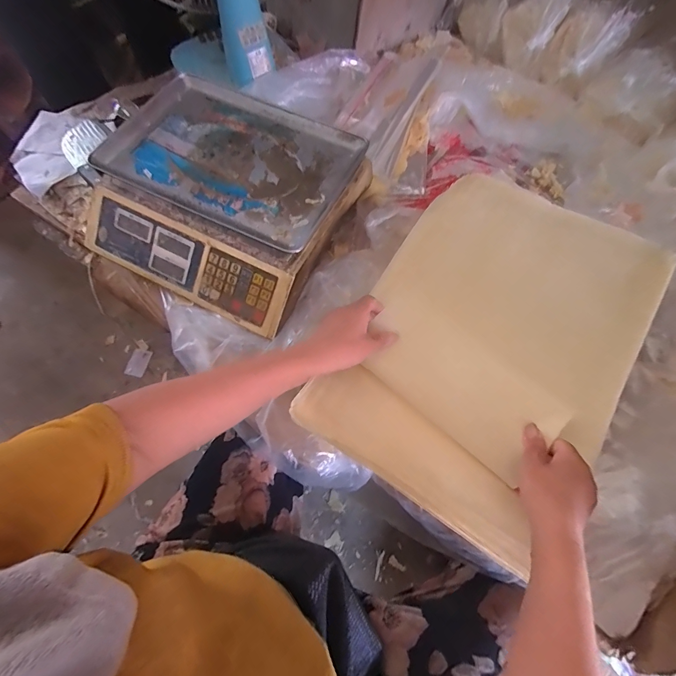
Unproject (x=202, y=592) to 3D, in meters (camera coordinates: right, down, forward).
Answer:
(-0.118, 0.221, 0.307)

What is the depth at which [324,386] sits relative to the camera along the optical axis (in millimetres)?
446

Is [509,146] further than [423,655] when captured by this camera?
Yes

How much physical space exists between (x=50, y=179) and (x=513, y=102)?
2.908 ft

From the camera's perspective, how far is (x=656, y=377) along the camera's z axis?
1.613 ft

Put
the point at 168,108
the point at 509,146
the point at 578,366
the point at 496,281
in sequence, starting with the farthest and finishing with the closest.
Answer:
the point at 509,146 → the point at 168,108 → the point at 496,281 → the point at 578,366

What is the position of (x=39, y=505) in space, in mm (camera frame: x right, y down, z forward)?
(-197, 110, 233)

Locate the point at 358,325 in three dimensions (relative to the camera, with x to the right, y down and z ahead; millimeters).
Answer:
(24, -15, 412)

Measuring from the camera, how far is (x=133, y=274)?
0.55m

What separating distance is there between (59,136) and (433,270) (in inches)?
29.92

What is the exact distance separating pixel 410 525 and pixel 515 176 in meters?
0.61

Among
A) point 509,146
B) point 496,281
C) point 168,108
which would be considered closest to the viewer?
point 496,281

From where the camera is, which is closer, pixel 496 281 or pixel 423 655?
pixel 423 655

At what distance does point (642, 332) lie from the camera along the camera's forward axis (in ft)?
1.50

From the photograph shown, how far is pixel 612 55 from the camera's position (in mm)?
624

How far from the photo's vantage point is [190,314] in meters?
0.51

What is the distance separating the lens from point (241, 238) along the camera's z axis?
48.0cm

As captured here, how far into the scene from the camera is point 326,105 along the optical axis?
69.3cm

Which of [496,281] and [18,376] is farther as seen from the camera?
[18,376]

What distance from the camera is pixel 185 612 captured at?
0.28 m

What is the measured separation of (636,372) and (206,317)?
609 mm

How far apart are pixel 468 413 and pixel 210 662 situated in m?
0.34

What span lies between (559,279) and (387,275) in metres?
0.24
